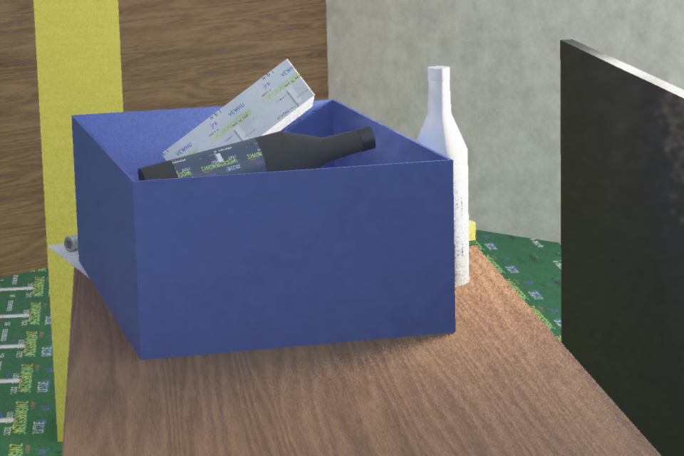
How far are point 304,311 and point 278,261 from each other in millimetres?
73

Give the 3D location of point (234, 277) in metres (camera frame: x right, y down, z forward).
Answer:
(-0.132, 0.060, 2.480)

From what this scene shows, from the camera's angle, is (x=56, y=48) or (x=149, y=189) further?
(x=56, y=48)

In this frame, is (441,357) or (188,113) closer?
(441,357)

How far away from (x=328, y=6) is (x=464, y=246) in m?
3.918

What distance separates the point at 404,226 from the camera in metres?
2.522

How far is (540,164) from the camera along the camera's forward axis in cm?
613.9

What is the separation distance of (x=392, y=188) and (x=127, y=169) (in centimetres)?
64.6

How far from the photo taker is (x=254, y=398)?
2.296 m

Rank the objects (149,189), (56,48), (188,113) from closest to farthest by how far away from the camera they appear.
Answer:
1. (149,189)
2. (188,113)
3. (56,48)

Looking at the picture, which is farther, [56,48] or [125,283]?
[56,48]

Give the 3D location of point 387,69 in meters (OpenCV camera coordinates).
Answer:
(0.147, -0.508, 6.519)

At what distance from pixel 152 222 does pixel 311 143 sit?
0.252m

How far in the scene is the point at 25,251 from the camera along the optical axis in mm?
5907

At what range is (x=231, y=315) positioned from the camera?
2.488 m

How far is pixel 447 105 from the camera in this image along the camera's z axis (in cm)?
279.1

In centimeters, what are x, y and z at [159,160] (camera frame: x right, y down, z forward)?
(-27.3, -10.1, 303.8)

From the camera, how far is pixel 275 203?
2.475 meters

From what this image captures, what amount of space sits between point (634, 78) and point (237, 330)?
26.69 inches

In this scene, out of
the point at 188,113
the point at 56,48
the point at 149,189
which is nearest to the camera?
the point at 149,189

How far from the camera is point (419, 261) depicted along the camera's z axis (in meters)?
2.536

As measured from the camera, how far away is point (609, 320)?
2975mm

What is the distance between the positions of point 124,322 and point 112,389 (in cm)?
25.3
